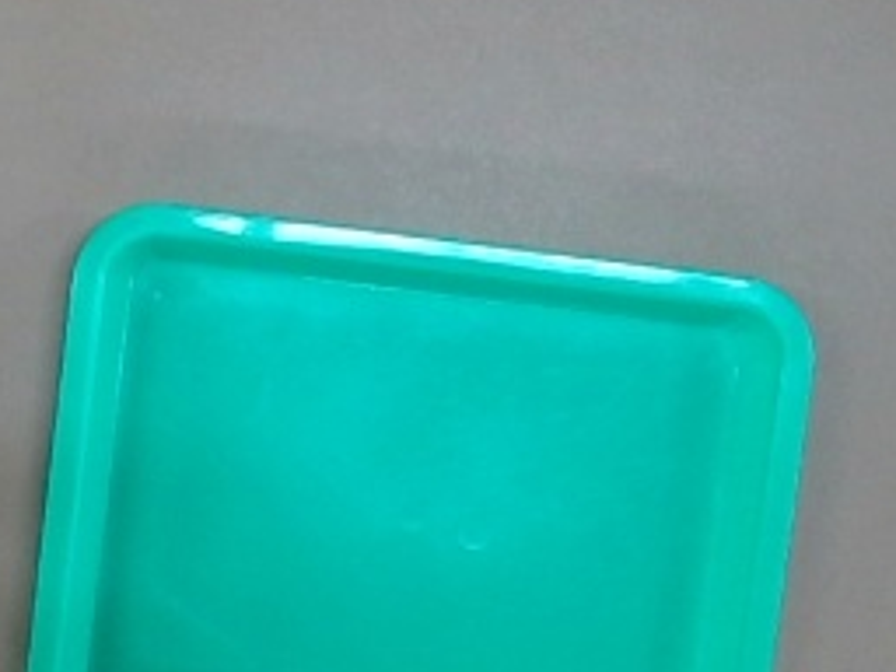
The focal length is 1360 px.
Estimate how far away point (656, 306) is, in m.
0.616
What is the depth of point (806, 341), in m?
0.598
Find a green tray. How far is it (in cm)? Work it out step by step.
Position in the image: (421, 523)
Edge pixels: (47, 487), (787, 579)
Apparent span = sqrt((787 - 47)**2 + (579 - 487)**2) = 746 px
Physical span ~ 33.3 cm
Distance = focal length * physical span / apparent span = 1360 * 33.3 / 746 = 60.7 cm
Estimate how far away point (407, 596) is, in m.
0.630
